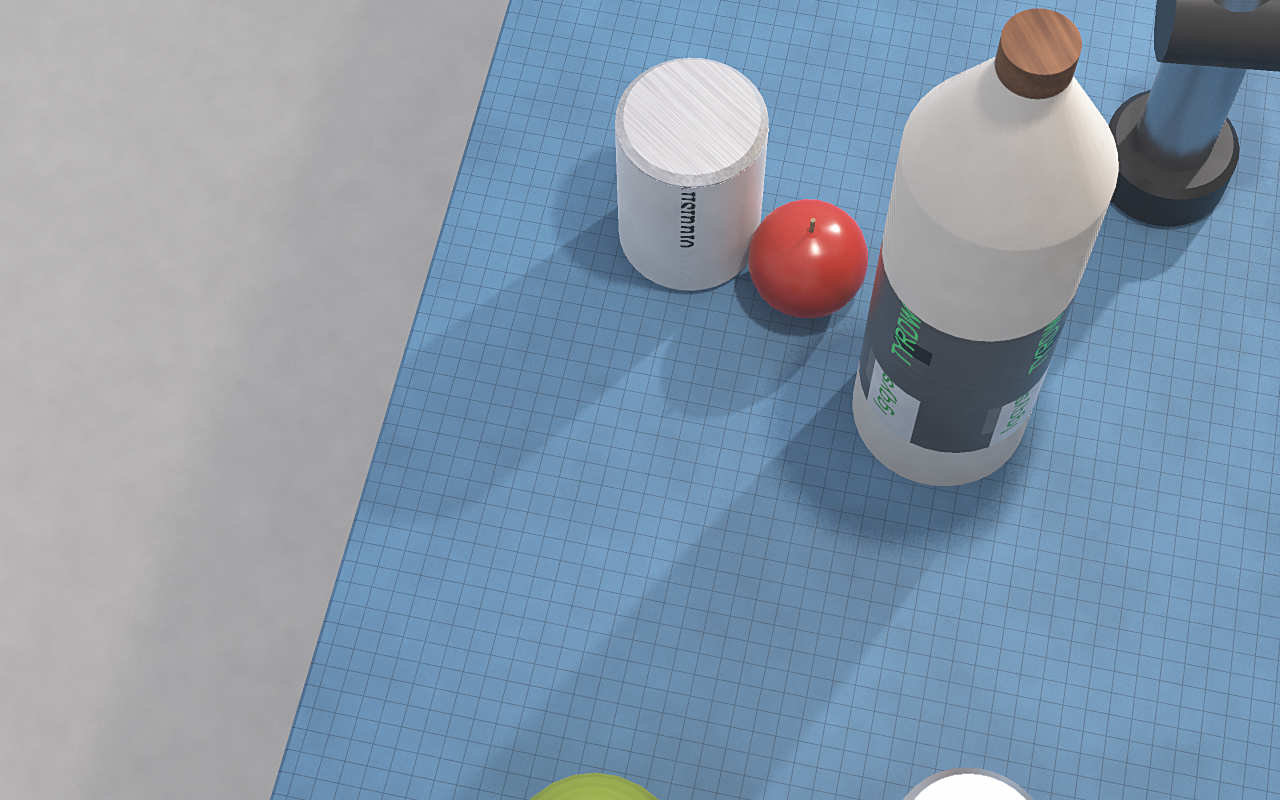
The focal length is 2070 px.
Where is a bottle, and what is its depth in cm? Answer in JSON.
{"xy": [982, 255], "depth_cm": 82.5}
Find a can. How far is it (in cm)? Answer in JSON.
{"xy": [690, 172], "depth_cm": 97.9}
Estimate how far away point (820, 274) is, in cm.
102.4
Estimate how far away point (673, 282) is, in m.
1.066
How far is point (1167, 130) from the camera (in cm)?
103.8
